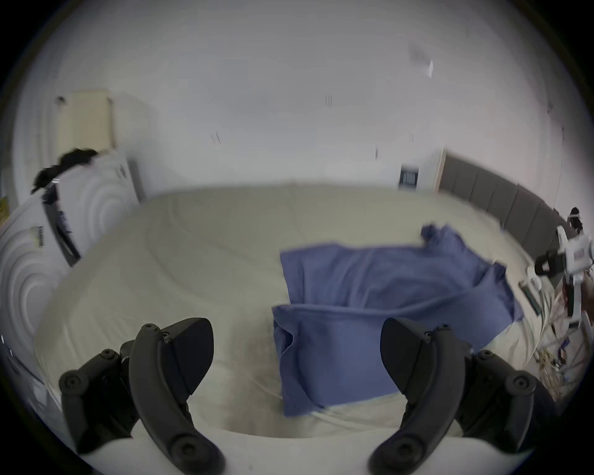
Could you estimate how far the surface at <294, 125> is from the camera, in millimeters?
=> About 869 millimeters.
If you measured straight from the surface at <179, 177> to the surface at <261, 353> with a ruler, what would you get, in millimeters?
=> About 1142 millimeters.
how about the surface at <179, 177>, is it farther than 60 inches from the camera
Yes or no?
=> No.
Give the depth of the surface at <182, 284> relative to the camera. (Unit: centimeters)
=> About 33.5 centimeters.
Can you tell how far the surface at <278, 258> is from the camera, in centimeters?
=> About 43.5 centimeters.
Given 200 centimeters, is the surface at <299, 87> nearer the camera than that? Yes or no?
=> Yes.
